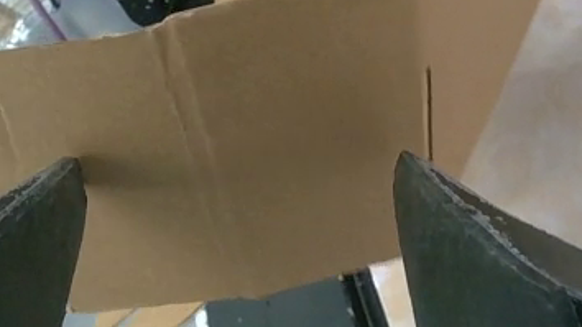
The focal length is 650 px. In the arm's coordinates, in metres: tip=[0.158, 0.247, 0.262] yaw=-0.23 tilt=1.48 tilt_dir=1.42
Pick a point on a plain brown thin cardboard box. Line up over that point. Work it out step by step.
Plain brown thin cardboard box: pixel (235, 130)
Where the gripper would land: (245, 172)
Error right in the image ~ 0.004 m
Error up in the image ~ 0.007 m
Image right, in the arm's axes = (cos(yaw), sin(yaw)) = (cos(-0.23), sin(-0.23)) = (0.974, -0.228)
Image up, in the arm's axes = (-sin(yaw), cos(yaw)) = (0.228, 0.974)
Move = error right * image right + error up * image up = 0.004 * (0.974, -0.228) + 0.007 * (0.228, 0.974) = (0.005, 0.006) m
Goal = tip + move = (0.158, 0.247) + (0.005, 0.006) = (0.163, 0.253) m
Length of the move = sqrt(0.005**2 + 0.006**2) = 0.008 m
Already lined up (within 0.02 m)? 0.008 < 0.02, so yes
